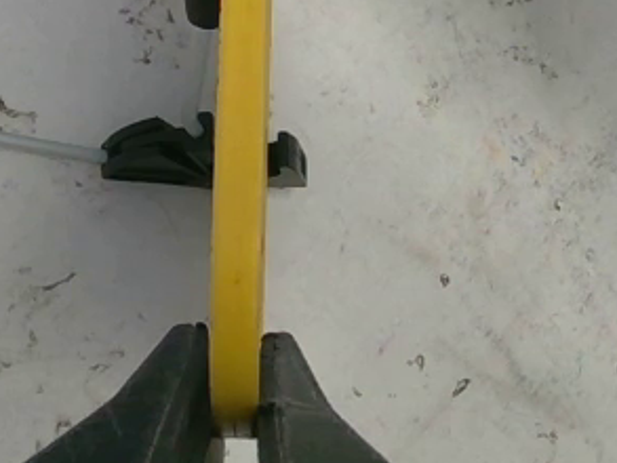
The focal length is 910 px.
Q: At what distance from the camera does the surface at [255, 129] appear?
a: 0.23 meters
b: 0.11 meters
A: b
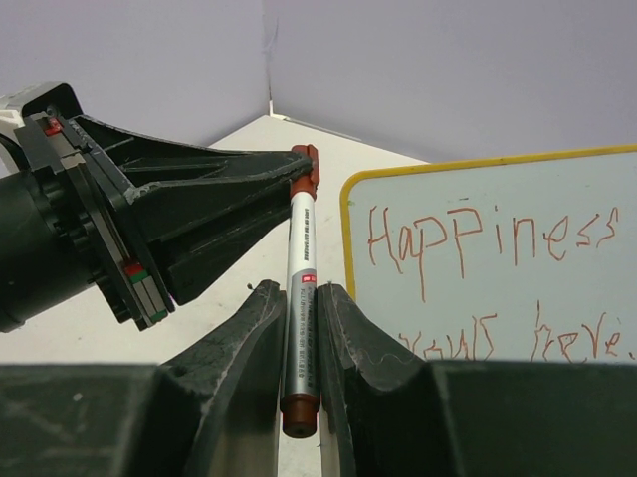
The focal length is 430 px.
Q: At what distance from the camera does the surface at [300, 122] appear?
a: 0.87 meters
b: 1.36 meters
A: a
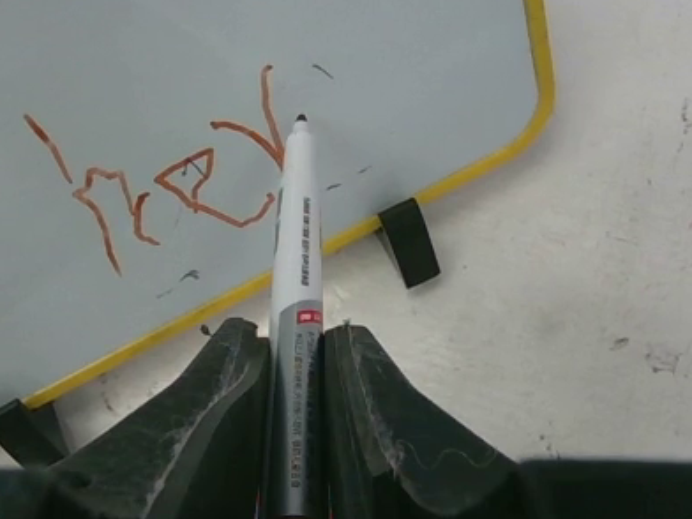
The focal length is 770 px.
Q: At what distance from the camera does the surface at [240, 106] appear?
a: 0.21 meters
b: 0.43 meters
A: a
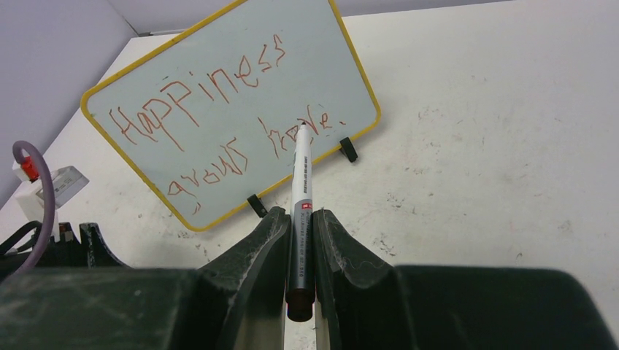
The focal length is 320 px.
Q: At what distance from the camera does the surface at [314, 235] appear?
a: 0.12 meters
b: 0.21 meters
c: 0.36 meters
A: a
